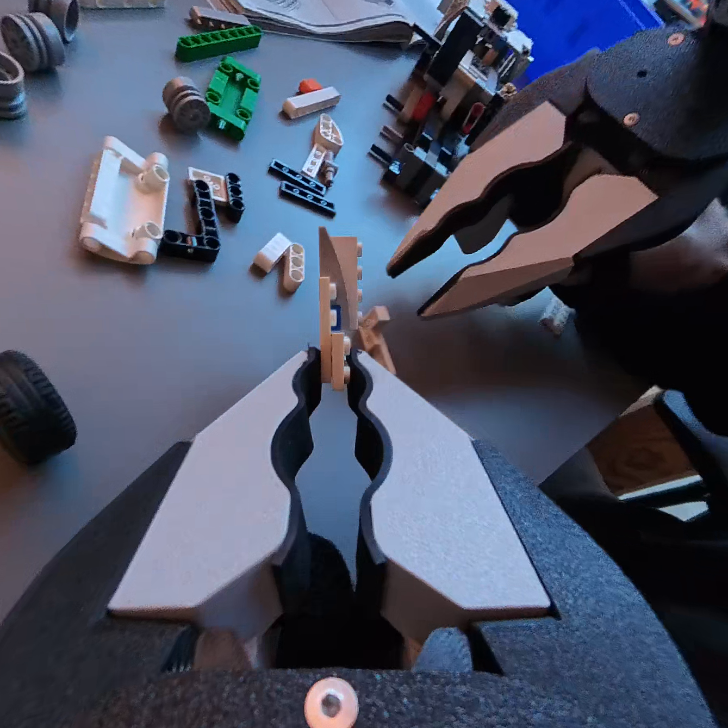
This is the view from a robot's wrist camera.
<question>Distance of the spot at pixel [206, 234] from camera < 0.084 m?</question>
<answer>No.</answer>
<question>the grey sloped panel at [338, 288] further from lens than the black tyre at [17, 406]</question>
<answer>Yes.</answer>
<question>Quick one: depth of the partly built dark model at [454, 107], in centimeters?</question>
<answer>34.4 cm.</answer>
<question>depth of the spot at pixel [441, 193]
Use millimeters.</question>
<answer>213 mm.</answer>
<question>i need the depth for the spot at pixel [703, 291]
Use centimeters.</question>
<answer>27.1 cm.</answer>
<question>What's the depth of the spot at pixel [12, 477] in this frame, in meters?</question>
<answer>0.114 m.</answer>
